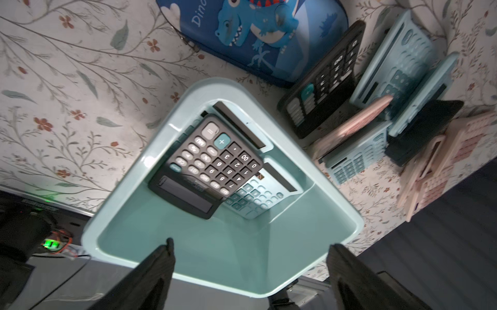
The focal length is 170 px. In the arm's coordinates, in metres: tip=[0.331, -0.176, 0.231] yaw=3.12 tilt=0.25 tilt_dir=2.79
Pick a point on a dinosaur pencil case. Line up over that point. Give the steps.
Dinosaur pencil case: pixel (255, 40)
Spot straight below the gripper: (218, 127)
Gap right in the picture ≈ 0.053 m
Gap up in the picture ≈ 0.093 m
Picture right, in the arm's axes = (cos(yaw), sin(yaw)) = (cos(3.12), sin(3.12)) = (-1.000, 0.022)
Picture up, in the arm's axes = (-sin(yaw), cos(yaw)) = (-0.022, -1.000)
Move = gap right × picture right + gap up × picture up = 0.053 × (-1.000, 0.022) + 0.093 × (-0.022, -1.000) = (-0.055, -0.092) m
Target = tip + move = (0.331, -0.176) + (-0.055, -0.092) = (0.276, -0.268) m
Distance to move = √((-0.055)² + (-0.092)²) = 0.107 m
Lined up before moving (within 0.02 m)? 0.107 ≥ 0.02, so no
